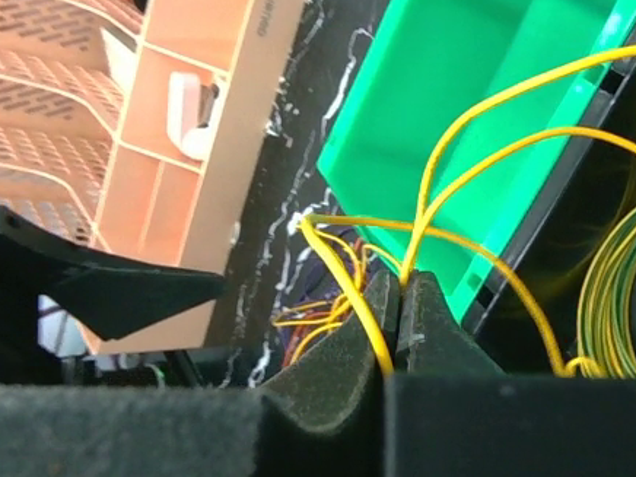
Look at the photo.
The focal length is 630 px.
Query: Give me the depth of pixel <635, 132>.
Result: About 20.2 centimetres
Query: Give me the depth of pixel <218, 2>.
Result: About 51.5 centimetres
Query: Give me the depth of pixel <98, 41>.
Result: About 73.3 centimetres
Query: Give me the depth of pixel <200, 180>.
Result: About 52.0 centimetres
